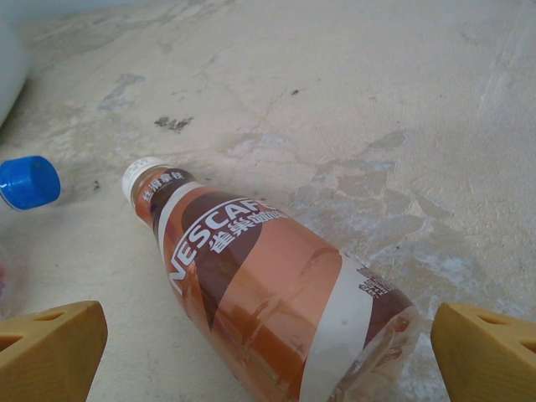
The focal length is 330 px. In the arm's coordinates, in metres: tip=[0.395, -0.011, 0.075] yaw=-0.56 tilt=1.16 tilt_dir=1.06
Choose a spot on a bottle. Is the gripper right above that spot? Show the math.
Bottle: at (302, 322)
Spot straight below the gripper: (268, 318)
Offset right in the image ≈ 0.010 m
Offset up in the image ≈ -0.002 m
Image right, in the arm's axes = (cos(yaw), sin(yaw)) = (cos(-0.56), sin(-0.56)) = (0.847, -0.531)
Image up, in the arm's axes = (-sin(yaw), cos(yaw)) = (0.531, 0.847)
Move = offset right × image right + offset up × image up = 0.010 × (0.847, -0.531) + (-0.002) × (0.531, 0.847) = (0.007, -0.007) m
Target = tip + move = (0.395, -0.011) + (0.007, -0.007) = (0.402, -0.018) m
Distance to move = √(0.007² + (-0.007)²) = 0.010 m
Lined up (within 0.02 m)? 0.010 < 0.02, so yes
